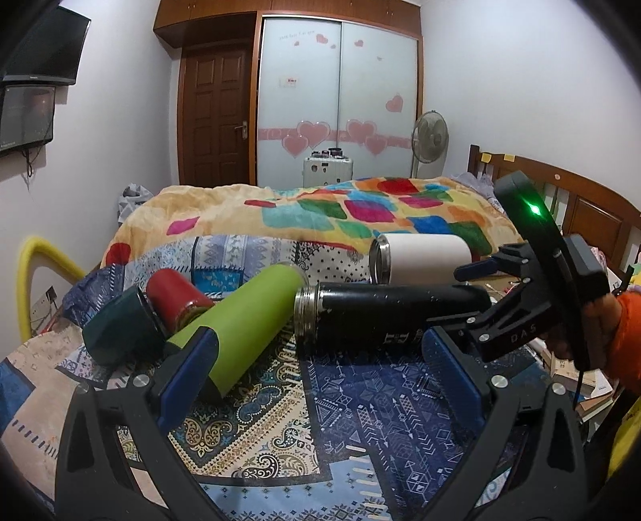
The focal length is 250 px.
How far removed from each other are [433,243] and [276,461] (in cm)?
30.0

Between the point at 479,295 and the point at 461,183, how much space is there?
1.222 metres

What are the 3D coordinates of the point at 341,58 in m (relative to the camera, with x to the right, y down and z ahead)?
(0.179, -1.745, 1.627)

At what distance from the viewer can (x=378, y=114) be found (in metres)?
1.907

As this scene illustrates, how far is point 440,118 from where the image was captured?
59.34 inches

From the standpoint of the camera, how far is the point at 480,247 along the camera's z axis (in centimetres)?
71.6

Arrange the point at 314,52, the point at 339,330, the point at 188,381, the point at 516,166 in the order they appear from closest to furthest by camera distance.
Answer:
the point at 188,381, the point at 339,330, the point at 516,166, the point at 314,52

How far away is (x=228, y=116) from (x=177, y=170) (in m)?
0.831

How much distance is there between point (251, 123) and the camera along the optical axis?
1.751 metres

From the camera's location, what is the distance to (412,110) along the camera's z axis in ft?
6.308

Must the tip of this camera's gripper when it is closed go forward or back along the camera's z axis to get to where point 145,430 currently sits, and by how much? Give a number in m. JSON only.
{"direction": "back", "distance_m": 0.088}

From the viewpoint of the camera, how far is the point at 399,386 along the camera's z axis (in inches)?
7.63

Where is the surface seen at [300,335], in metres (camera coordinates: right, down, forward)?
(-0.020, 0.074, 0.228)

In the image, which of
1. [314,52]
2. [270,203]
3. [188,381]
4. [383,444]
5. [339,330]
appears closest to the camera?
[188,381]

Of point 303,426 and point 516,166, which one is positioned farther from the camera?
point 516,166

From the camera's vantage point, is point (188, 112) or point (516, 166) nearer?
point (516, 166)

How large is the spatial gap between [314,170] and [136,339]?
1.691 metres

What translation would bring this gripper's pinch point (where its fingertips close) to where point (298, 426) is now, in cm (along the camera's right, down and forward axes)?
(-1.7, 9.6, 2.8)

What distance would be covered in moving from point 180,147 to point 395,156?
7.453 ft

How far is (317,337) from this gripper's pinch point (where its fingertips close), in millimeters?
99

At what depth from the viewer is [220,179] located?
247.3 centimetres

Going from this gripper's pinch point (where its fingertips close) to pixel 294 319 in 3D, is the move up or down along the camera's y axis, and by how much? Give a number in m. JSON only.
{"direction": "down", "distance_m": 0.022}

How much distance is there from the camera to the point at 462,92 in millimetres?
1342

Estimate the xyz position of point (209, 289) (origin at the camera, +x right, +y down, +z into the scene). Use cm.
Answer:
(-22.9, 6.4, 46.8)

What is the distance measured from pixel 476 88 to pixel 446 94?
1.247 ft

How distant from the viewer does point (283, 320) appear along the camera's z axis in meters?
0.246

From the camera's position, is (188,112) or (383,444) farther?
(188,112)
